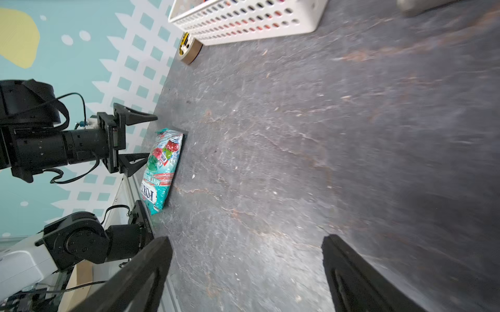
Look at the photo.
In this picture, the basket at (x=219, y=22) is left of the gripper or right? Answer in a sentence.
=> The answer is left.
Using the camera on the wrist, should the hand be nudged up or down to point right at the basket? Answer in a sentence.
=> Shift up.
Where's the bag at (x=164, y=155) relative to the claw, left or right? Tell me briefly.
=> Left, no doubt.
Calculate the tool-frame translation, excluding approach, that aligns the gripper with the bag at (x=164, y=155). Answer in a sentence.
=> It's 17.2 cm to the left and 8.0 cm down.
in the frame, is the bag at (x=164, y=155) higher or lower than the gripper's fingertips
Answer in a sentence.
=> The bag at (x=164, y=155) is higher in the frame.
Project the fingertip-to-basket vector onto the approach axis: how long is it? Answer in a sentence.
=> It's 26.0 cm.
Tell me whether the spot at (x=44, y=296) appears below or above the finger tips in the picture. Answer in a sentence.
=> In the picture, the spot at (x=44, y=296) is below the finger tips.
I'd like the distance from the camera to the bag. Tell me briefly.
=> Approximately 36.1 cm.
